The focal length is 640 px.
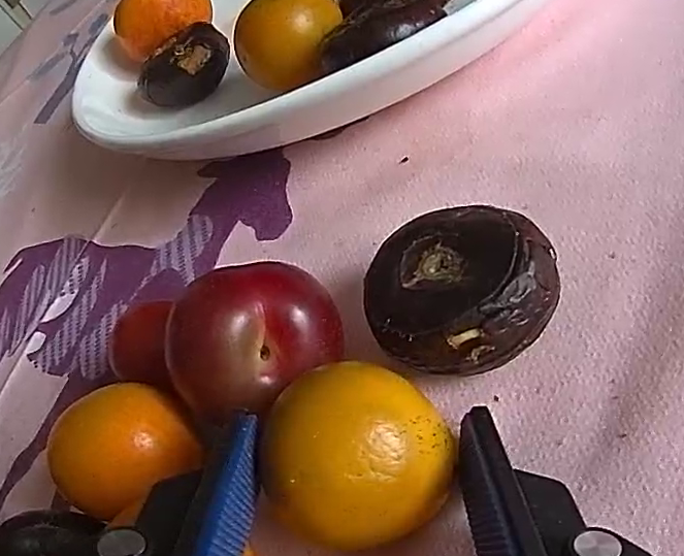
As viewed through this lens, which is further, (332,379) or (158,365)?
(158,365)

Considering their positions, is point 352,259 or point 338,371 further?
point 352,259

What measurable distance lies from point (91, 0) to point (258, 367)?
504mm

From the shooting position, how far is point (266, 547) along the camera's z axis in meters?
0.134

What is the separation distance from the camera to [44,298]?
24.5 cm

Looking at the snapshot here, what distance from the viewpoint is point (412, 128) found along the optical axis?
19.6 centimetres

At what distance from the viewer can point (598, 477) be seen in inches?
4.29

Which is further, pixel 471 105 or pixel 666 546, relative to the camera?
pixel 471 105

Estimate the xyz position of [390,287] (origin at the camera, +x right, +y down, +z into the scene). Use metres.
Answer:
(0.010, 0.002, 0.136)

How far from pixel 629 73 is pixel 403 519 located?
138 millimetres

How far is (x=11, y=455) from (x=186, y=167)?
0.129 meters

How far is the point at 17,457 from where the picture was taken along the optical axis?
0.642 feet

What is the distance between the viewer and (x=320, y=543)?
11.0 centimetres

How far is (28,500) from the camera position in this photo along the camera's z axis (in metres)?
0.180

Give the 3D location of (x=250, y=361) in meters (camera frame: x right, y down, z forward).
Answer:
(-0.019, 0.017, 0.129)

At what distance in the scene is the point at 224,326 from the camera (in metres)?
0.131

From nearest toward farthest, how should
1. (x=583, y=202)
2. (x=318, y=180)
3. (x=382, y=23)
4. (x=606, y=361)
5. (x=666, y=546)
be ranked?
(x=666, y=546) → (x=606, y=361) → (x=583, y=202) → (x=382, y=23) → (x=318, y=180)

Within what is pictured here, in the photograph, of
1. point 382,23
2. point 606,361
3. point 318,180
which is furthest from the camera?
point 318,180

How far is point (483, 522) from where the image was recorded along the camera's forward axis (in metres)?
0.092

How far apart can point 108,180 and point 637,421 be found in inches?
9.47

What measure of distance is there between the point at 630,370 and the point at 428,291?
0.045m

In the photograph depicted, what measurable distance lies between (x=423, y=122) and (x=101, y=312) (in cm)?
13.0

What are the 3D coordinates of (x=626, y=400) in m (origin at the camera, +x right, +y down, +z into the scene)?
(0.056, 0.024, 0.115)
